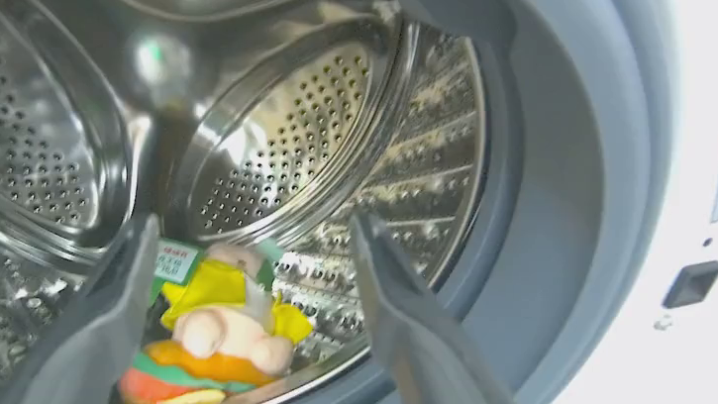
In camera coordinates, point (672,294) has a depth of 0.23 metres.
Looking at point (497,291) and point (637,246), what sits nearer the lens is point (637,246).
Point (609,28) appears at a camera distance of 0.15 metres.
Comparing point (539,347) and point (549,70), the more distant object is point (539,347).
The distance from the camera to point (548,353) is 0.24 metres.
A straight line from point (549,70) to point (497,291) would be 0.13 metres long.
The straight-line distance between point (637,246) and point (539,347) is 0.07 metres.
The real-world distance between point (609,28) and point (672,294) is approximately 0.14 metres.
